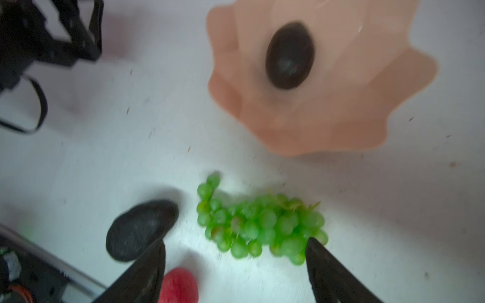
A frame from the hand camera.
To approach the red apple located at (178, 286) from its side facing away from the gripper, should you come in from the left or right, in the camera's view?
Left
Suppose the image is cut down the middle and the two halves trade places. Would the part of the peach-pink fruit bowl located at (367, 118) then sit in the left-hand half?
Yes
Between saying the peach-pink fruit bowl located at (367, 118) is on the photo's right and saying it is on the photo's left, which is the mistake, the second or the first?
The second
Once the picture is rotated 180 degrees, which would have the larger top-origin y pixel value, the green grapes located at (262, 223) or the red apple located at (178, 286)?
The green grapes
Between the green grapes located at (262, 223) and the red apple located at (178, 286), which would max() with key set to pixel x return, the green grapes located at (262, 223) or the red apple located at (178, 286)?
The green grapes
